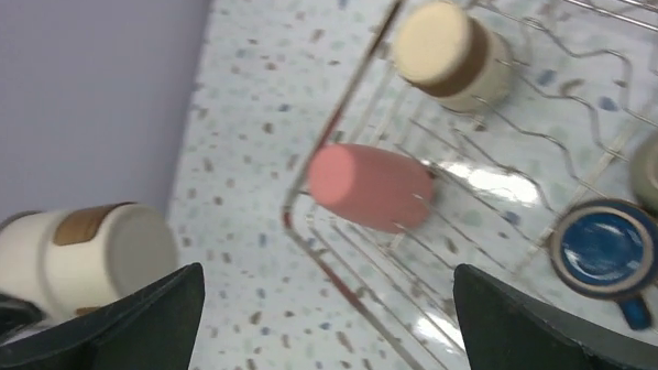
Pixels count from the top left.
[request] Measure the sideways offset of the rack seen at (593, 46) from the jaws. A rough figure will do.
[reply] 22 cm to the right.
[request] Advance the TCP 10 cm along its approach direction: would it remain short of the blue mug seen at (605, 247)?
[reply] No.
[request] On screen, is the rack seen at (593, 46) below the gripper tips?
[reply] No.
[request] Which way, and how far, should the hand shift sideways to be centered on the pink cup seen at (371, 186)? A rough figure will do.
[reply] 3 cm to the right.
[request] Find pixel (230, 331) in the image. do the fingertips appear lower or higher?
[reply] Higher.
